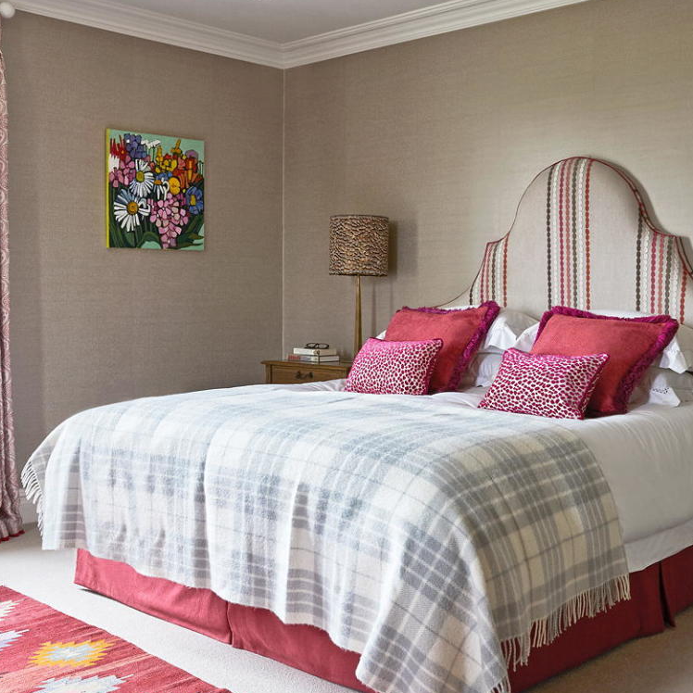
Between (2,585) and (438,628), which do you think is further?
(2,585)

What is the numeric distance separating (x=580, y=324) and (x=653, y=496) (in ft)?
3.10

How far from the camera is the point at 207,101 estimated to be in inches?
208

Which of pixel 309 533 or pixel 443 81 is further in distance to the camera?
pixel 443 81

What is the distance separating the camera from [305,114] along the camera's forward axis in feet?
18.3

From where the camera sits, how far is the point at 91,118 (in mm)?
4762

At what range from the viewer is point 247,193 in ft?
18.1

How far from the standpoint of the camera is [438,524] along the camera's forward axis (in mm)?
2426

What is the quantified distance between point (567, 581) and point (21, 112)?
133 inches

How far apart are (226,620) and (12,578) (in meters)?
1.17

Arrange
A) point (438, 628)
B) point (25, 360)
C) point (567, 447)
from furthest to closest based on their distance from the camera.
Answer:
1. point (25, 360)
2. point (567, 447)
3. point (438, 628)

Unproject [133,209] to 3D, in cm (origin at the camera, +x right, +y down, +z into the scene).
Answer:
(-113, -73, 493)

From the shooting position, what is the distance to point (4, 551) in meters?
4.12

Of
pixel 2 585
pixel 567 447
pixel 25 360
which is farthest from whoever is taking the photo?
pixel 25 360

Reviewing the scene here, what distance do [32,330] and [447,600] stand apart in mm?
2935

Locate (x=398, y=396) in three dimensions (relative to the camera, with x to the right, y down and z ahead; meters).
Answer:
(0.21, 0.21, 3.87)

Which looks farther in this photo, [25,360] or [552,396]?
[25,360]

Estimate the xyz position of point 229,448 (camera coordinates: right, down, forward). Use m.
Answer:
(-0.37, 0.33, 2.98)

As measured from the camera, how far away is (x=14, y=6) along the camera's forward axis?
4.39m

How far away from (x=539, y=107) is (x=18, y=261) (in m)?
2.65

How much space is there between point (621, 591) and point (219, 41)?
12.3ft

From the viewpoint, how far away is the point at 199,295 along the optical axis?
5292mm

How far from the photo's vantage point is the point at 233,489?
9.55 feet
